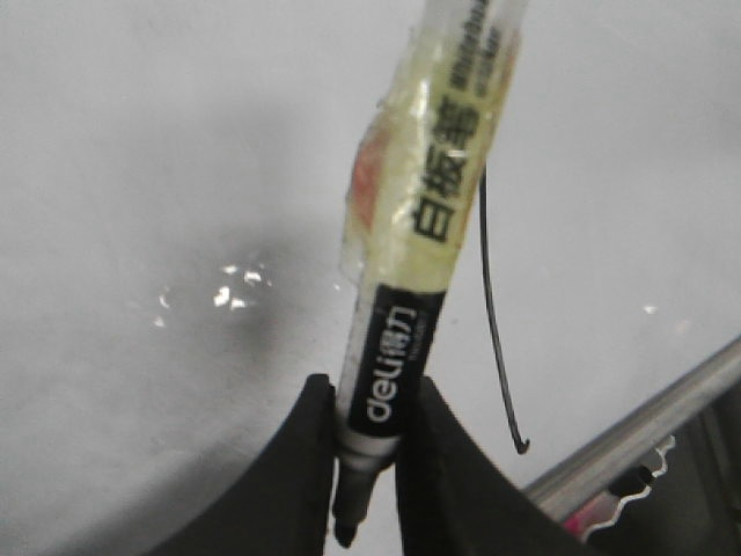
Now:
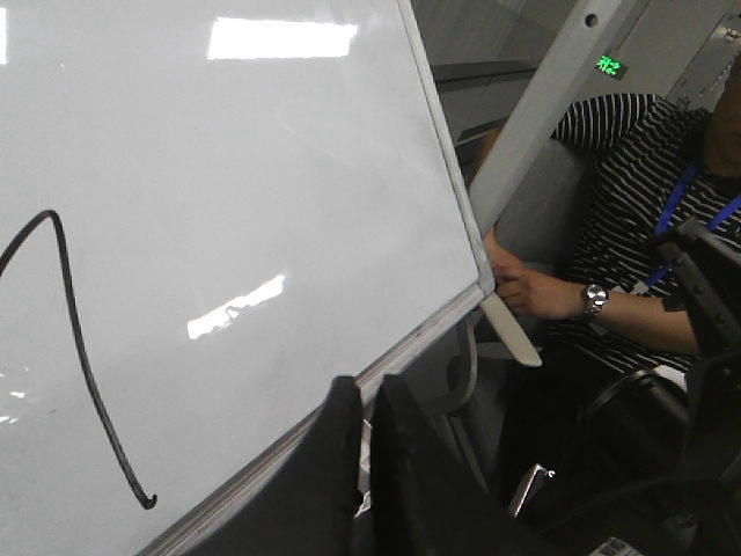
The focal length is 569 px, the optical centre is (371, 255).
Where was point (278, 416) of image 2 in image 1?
[645, 378]
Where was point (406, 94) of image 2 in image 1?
out of view
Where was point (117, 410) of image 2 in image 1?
[507, 336]
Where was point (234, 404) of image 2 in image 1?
[607, 355]
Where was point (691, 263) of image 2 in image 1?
moved
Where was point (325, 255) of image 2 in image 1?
[718, 191]
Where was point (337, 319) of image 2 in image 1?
[716, 274]
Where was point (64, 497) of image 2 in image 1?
hidden
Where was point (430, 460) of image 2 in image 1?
on the gripper
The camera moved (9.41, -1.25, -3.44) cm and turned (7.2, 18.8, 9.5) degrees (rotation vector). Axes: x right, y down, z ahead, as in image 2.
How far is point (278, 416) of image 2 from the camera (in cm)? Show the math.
Same point in image 1: (645, 378)
Lens distortion: small
Corrected for the turn = (645, 378) rotated by (-7.2, -18.8, -9.5) degrees = (466, 410)
Parallax in x = 466 - 278 = 188 px
Pixels from centre = 466 - 371 = 95 px
Depth = (focal length * move right - pixels from centre * move ahead) / parallax = (569 * 9.41 - 95 * (-3.44)) / 188 = (5354.29 - (-326.8)) / 188 = 5681.09 / 188 = 30.2 cm
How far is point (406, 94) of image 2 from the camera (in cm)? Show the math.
Same point in image 1: out of view, so can't triangulate
Depth by eye: about 47.2 cm
